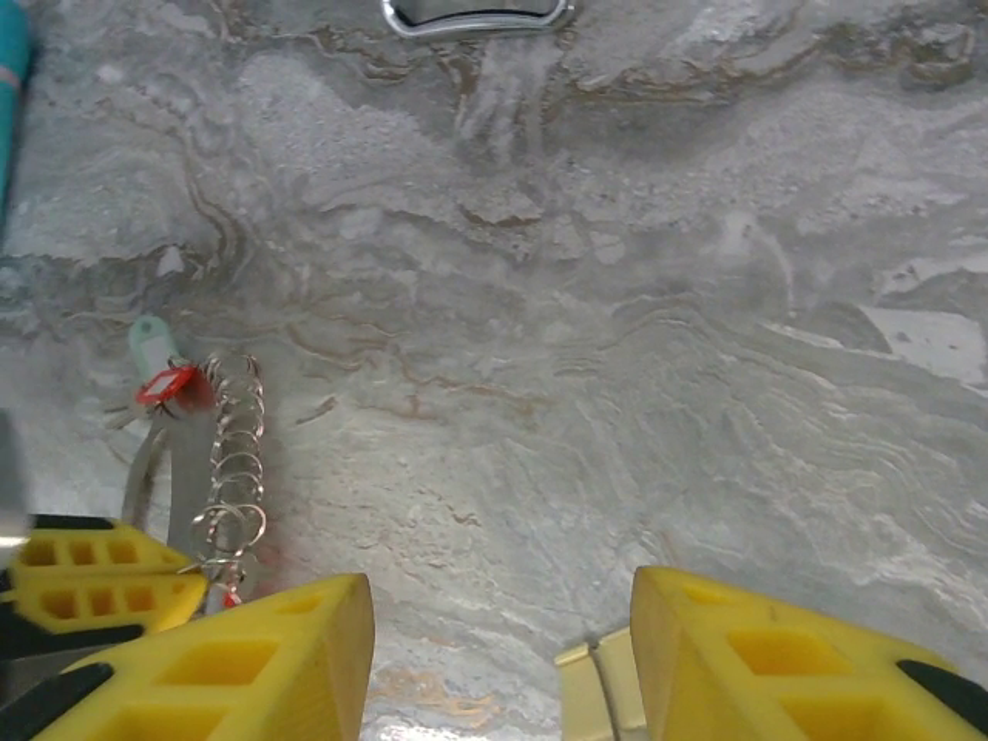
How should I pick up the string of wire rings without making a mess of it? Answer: Lift it gently so the rings don't tangle.
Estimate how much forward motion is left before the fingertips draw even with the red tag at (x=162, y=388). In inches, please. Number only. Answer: 8.4
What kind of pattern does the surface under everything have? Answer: It has a marbled, stone-like pattern of wavy veins and swirls.
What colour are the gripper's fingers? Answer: Bright yellow.
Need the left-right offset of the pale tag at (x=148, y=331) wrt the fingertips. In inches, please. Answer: left 7.8
